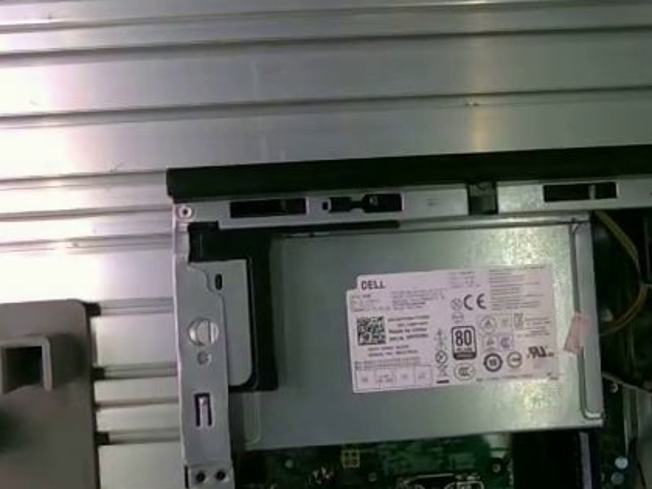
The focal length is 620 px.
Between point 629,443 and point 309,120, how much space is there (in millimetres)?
281

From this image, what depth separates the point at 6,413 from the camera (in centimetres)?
34.8

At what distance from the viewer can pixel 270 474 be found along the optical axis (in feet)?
1.16

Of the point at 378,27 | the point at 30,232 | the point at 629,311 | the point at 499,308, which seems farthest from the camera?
the point at 378,27

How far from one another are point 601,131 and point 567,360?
23.1cm

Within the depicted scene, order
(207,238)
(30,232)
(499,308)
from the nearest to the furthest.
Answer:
(207,238) → (499,308) → (30,232)

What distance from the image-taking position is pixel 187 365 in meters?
0.20

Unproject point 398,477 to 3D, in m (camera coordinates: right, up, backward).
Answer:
(0.042, -0.138, -0.365)

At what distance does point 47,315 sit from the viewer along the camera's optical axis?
1.166 ft

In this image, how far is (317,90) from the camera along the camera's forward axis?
15.41 inches

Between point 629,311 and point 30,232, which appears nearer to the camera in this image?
point 629,311

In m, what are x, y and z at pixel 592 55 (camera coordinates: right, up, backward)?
(0.170, 0.121, -0.417)

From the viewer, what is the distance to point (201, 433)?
8.02 inches

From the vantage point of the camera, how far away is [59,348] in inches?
13.07

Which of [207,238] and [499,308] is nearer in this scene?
[207,238]

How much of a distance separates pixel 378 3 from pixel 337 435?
285 millimetres

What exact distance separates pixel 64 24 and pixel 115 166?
96 millimetres

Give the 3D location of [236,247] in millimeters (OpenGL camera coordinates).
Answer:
(-31, -1, -212)

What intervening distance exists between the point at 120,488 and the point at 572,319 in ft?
0.91

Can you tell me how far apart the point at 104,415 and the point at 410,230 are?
0.781 feet

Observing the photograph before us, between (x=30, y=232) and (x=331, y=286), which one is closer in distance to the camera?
(x=331, y=286)

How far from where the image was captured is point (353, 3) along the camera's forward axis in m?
0.40

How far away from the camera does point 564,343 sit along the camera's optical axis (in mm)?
235
